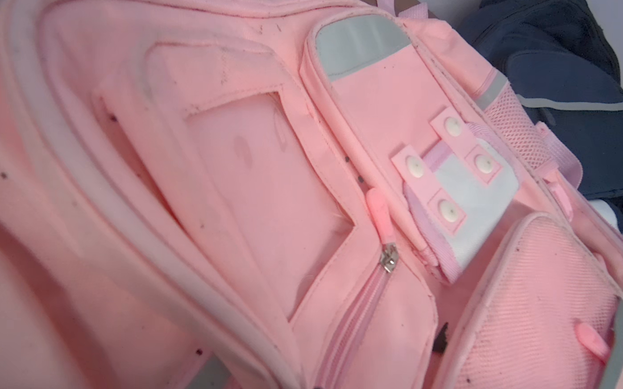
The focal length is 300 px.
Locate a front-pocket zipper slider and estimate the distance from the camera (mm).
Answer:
(593,341), 187 mm

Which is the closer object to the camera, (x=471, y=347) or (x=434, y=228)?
(x=471, y=347)

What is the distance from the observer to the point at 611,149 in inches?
13.43

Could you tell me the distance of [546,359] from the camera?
0.172 meters

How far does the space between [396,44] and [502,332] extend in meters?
0.195

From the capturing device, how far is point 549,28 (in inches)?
14.45

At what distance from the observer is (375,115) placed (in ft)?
0.647

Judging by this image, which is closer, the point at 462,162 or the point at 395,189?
the point at 395,189

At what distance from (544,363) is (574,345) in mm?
30

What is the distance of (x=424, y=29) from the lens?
11.68 inches

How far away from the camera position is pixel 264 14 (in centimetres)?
19.0

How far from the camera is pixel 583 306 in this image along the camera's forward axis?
20.0 centimetres

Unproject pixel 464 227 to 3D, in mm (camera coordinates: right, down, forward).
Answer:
(94, 20, 193)

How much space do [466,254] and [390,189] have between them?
0.059 m

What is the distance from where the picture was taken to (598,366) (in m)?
0.186

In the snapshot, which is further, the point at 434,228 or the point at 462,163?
the point at 462,163

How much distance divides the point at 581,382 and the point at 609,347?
3.6 centimetres

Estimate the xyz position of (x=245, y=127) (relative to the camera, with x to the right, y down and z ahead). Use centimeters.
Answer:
(-3.3, -3.1, 14.9)
